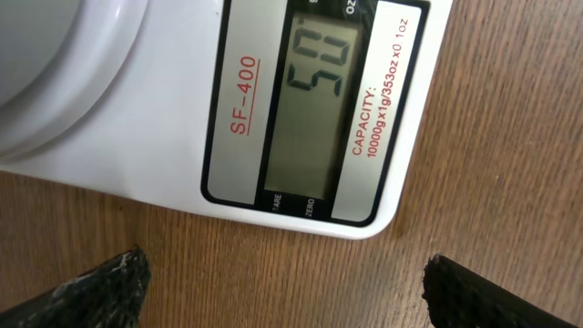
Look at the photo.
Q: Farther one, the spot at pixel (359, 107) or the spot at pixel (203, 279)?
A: the spot at pixel (203, 279)
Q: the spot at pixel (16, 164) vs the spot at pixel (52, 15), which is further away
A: the spot at pixel (16, 164)
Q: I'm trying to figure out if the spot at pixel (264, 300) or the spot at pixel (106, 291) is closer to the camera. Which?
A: the spot at pixel (106, 291)
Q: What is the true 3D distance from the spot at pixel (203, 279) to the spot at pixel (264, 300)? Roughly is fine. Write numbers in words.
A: three centimetres
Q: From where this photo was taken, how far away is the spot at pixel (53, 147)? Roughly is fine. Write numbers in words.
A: nine centimetres
